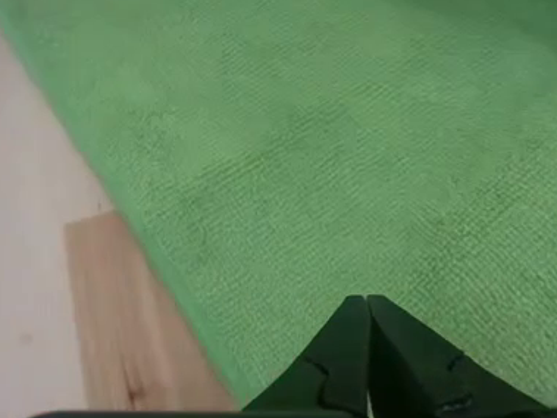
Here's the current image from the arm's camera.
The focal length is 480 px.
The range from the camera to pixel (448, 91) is 16.2 cm.
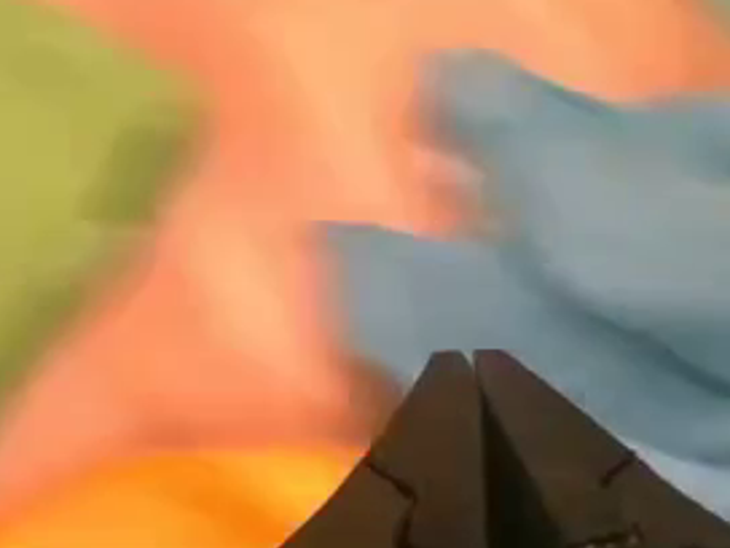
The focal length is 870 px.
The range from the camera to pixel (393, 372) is 23.3 cm.
